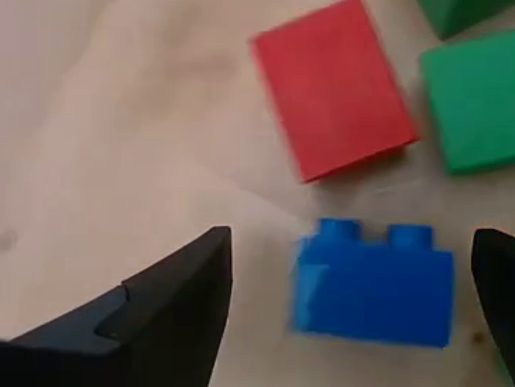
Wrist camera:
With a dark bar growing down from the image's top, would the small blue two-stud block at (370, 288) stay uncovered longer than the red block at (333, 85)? yes
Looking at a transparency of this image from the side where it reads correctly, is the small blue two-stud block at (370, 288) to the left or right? right
